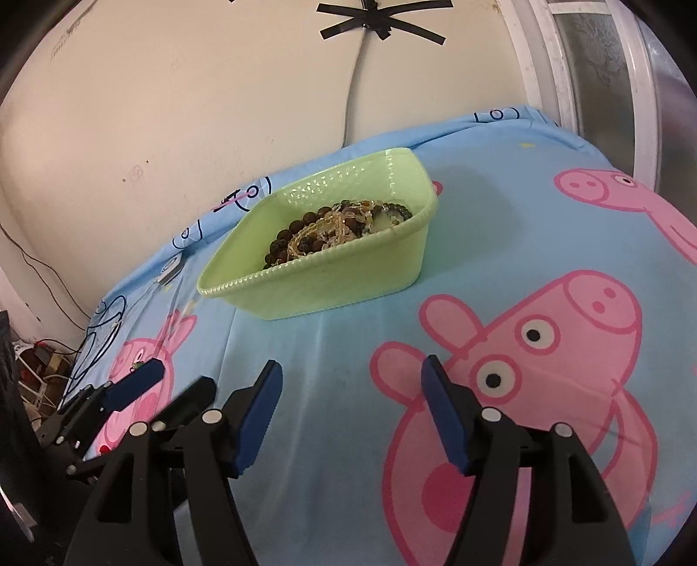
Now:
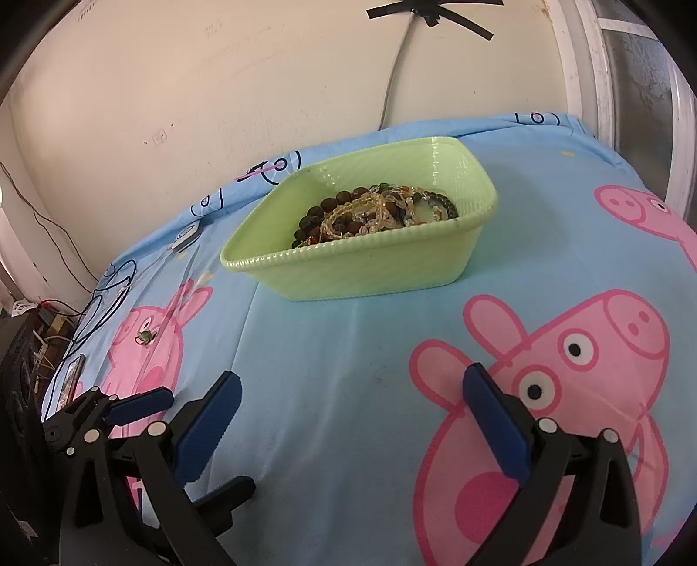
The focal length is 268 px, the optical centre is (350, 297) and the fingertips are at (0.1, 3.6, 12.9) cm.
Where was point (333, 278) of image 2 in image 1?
[297, 295]
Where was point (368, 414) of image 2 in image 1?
[335, 416]
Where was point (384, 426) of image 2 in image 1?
[349, 425]
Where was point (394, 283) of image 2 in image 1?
[354, 293]
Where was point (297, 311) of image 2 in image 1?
[271, 329]
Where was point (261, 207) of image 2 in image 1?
[233, 235]
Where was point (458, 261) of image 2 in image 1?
[411, 265]
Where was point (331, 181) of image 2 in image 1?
[297, 204]
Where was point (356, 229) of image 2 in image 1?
[318, 248]
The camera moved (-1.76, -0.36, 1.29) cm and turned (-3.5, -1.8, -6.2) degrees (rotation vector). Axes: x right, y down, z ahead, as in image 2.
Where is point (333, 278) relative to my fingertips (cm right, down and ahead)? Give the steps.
Match in image 1: (297, 295)
Lens distortion: small
Without the rotation = (297, 295) rotated by (3.5, 1.8, 6.2) degrees = (307, 273)
Disparity in x = 307 − 333 = -26 px
Pixels from centre = 307 − 350 = -43 px
Depth = (focal length × move right − pixels from centre × move ahead) / disparity = (268 × (-1.76) − (-43) × 1.29) / (-26) = (-471.68 − (-55.47)) / (-26) = -416.21 / (-26) = 16.0 cm
Right of the camera = (x − centre x) × depth / focal length = (333 − 350) × 16.0 / 268 = -1.0 cm
Down from the camera = (y − centre y) × depth / focal length = (278 − 297) × 16.0 / 268 = -1.1 cm
From the fingertips = (right, down, depth) − fingertips = (-1.0, -1.1, 16.0) − (0.1, 3.6, 12.9) = (-1.1, -4.7, 3.1) cm
If I closed now, would that point be between the fingertips? no
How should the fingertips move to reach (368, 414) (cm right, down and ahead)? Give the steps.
Match in image 1: (335, 416)
Lens distortion: small
Without the rotation = (335, 416) rotated by (3.5, 1.8, 6.2) degrees = (332, 395)
Disparity in x = 332 − 368 = -36 px
Pixels from centre = 332 − 350 = -18 px
Depth = (focal length × move right − pixels from centre × move ahead) / disparity = (268 × (-1.76) − (-18) × 1.29) / (-36) = (-471.68 − (-23.22)) / (-36) = -448.46 / (-36) = 12.5 cm
Right of the camera ≈ 0.9 cm
Down from the camera ≈ 5.9 cm
From the fingertips = (right, down, depth) − fingertips = (0.9, 5.9, 12.5) − (0.1, 3.6, 12.9) = (0.8, 2.3, -0.4) cm
If I closed now, would that point be between the fingertips? no
